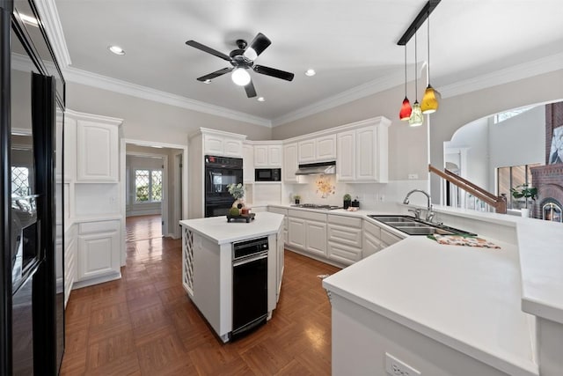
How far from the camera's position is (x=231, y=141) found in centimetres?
417

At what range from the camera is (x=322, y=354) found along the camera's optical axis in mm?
1617

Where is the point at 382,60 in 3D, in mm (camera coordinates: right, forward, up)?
(1392, 2846, 1762)

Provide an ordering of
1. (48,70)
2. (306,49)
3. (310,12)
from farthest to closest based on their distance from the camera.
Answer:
1. (306,49)
2. (310,12)
3. (48,70)

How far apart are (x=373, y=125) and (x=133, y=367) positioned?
12.4 feet

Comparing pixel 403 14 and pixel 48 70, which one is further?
pixel 403 14

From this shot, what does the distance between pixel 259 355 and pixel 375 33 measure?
11.0 feet

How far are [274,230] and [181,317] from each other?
130 cm

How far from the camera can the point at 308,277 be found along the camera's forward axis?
2908 millimetres

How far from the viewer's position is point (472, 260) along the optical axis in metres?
1.17

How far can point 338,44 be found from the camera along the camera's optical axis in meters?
2.50

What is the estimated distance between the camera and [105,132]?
2.88 m

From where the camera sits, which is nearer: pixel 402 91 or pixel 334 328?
pixel 334 328

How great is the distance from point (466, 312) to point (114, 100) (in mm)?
4726

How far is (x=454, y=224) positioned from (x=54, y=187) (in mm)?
3159

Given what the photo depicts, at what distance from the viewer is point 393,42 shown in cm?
247

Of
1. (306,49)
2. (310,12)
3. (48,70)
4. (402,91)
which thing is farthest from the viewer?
(402,91)

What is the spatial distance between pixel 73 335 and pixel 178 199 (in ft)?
11.2

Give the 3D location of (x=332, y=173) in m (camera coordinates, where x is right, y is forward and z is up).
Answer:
(0.96, 3.83, 0.26)

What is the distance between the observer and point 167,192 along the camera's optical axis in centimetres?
526

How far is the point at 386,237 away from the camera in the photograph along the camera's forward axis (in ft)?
7.57

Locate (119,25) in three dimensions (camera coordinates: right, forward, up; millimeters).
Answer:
(-1719, 2182, 1724)

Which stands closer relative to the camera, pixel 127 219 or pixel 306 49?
pixel 306 49
